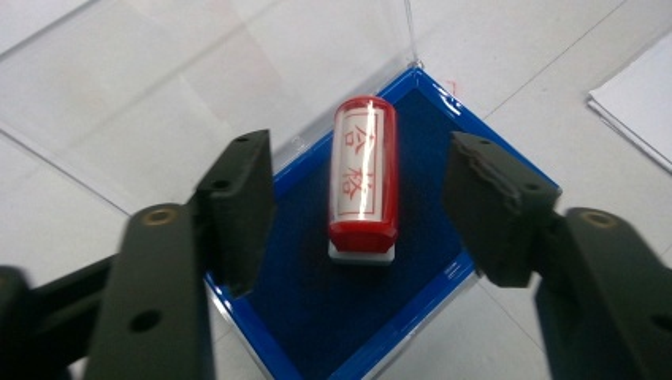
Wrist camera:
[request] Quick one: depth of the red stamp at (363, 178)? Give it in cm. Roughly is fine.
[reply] 10 cm
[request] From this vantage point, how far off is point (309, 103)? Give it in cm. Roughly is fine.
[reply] 18 cm
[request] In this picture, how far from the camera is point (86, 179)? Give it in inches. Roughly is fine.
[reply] 7 in
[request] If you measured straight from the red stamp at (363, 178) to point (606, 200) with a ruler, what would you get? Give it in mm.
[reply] 122 mm
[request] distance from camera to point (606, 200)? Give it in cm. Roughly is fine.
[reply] 15 cm
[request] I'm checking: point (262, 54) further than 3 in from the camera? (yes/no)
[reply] yes
